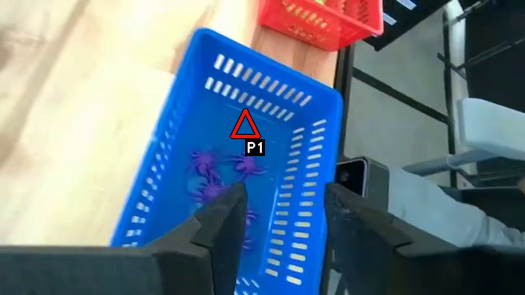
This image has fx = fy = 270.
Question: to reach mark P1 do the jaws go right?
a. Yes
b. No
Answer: b. No

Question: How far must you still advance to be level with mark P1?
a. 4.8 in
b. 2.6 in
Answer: a. 4.8 in

